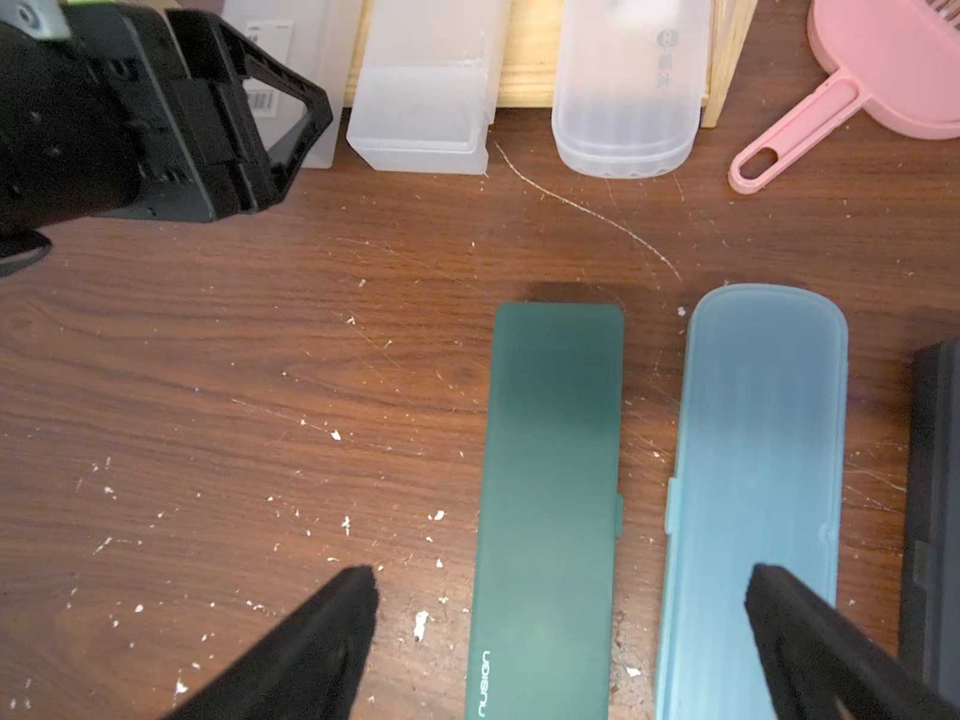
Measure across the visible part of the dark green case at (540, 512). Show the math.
Physical span: about 7.3 cm
Edges: (481, 508), (621, 518)
Apparent span = sqrt((621 - 481)^2 + (518 - 508)^2) = 140 px
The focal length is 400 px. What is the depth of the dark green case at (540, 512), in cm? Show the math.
Distance = focal length * physical span / apparent span = 400 * 7.3 / 140 = 20.9 cm
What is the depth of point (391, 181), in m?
0.281
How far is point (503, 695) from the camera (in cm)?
19.7
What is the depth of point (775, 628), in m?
0.085
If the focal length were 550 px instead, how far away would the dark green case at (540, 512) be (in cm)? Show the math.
Distance = focal length * physical span / apparent span = 550 * 7.3 / 140 = 28.7 cm
